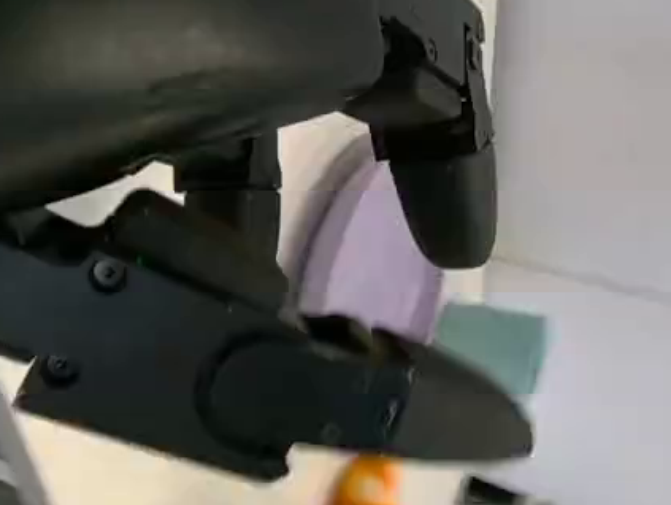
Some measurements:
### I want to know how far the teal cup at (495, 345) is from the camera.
I'd say 59.0cm.

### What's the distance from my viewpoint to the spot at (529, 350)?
Somewhere near 57.3cm.

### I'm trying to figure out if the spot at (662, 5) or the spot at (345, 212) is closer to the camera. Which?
The spot at (345, 212) is nearer the lens.

